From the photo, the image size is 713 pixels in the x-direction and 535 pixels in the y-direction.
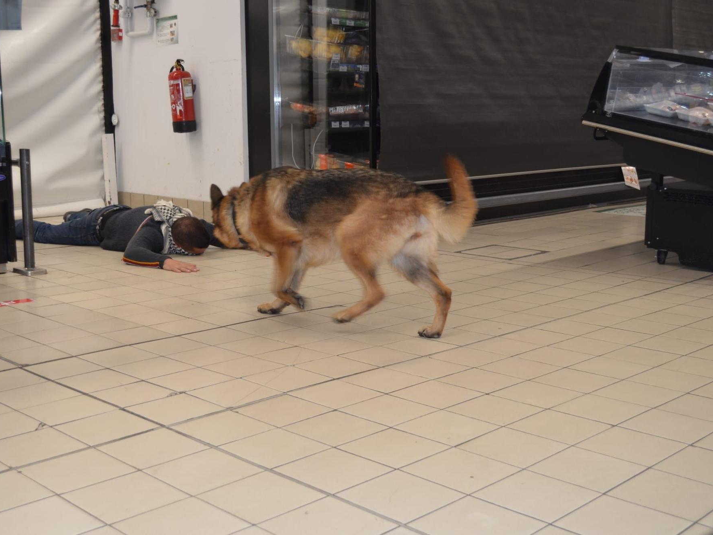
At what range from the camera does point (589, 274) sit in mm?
6794

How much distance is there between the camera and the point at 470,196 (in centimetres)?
471

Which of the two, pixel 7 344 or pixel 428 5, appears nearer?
pixel 7 344

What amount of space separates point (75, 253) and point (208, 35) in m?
2.84

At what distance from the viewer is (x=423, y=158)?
906 cm

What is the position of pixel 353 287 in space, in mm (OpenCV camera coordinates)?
(-26, 164, 6286)

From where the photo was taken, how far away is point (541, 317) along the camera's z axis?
5326mm

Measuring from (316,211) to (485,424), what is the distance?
79.3 inches

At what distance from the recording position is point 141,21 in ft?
31.0

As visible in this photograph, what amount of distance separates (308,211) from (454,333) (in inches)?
47.4

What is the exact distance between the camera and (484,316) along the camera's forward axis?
17.7 feet

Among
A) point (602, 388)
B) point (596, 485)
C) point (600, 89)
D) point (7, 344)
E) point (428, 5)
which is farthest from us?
point (428, 5)

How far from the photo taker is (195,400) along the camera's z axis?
3.69m

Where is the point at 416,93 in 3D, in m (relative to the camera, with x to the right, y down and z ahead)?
(0.68, -1.97, 8.91)

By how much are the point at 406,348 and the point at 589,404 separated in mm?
1243

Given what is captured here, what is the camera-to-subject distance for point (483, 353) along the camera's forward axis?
4.49 meters

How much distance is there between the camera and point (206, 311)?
17.9 feet

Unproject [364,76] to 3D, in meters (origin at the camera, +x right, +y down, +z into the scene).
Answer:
(0.09, -2.08, 8.53)

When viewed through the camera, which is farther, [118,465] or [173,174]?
[173,174]

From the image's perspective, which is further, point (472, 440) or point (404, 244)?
point (404, 244)

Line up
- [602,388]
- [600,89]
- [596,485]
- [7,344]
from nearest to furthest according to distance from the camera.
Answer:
[596,485]
[602,388]
[7,344]
[600,89]

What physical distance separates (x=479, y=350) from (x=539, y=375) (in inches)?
21.2

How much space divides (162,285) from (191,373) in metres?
2.34
